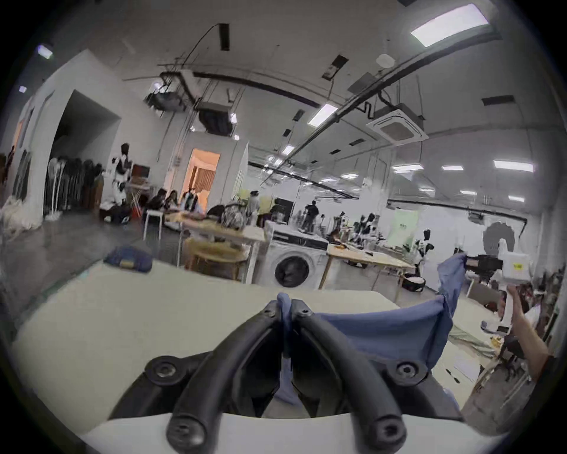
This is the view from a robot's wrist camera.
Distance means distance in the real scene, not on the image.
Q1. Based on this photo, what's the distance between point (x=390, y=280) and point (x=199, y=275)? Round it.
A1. 4.7 m

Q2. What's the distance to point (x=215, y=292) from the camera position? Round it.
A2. 0.8 m

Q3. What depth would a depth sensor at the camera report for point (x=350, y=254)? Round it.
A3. 1.9 m

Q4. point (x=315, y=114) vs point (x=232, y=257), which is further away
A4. Point (x=315, y=114)

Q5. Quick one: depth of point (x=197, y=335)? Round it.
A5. 0.5 m

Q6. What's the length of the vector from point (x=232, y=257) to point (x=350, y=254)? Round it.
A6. 1.4 m

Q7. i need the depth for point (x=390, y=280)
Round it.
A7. 3.9 m

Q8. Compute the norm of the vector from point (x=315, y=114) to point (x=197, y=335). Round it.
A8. 4.4 m

